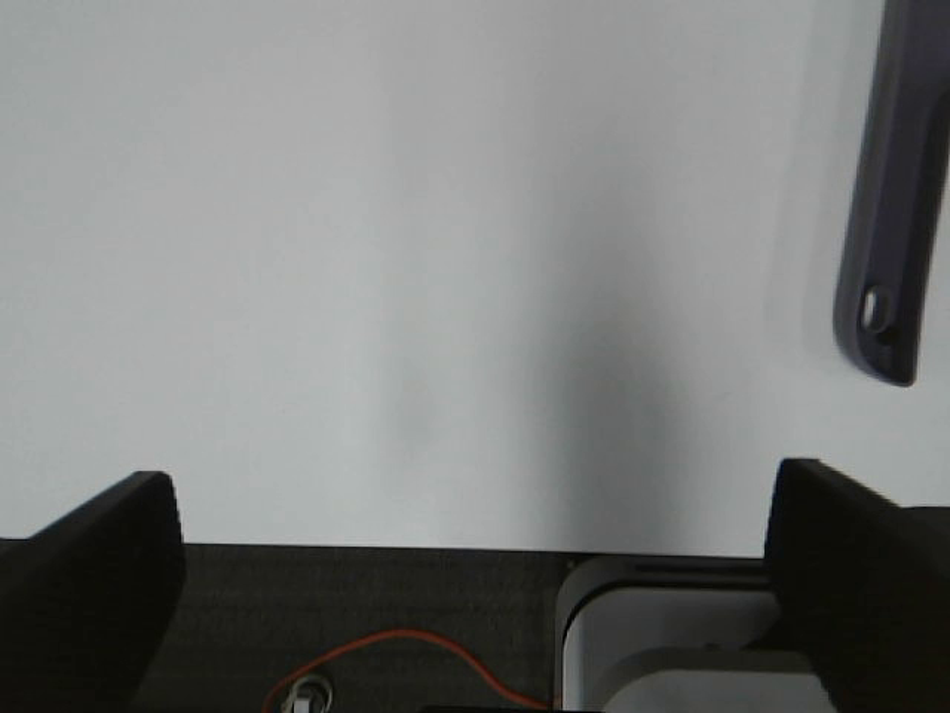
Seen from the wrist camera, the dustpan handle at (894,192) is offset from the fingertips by 19 centimeters to the right.
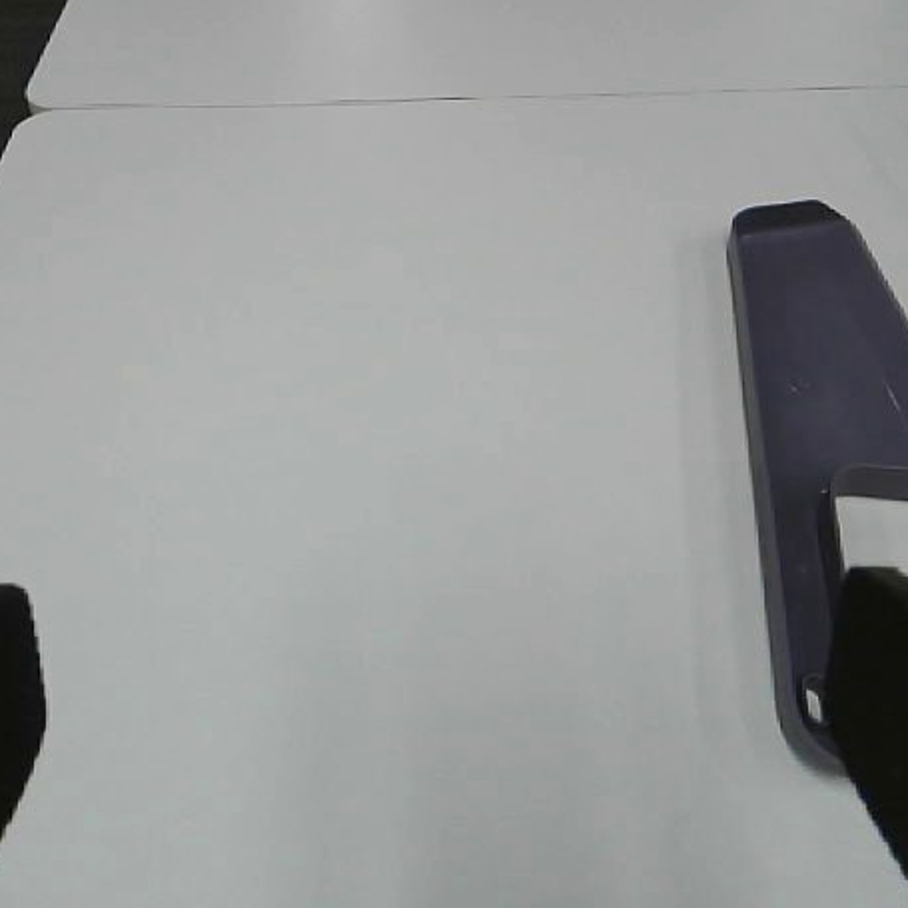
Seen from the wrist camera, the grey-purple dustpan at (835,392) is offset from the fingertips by 21 centimeters to the right.
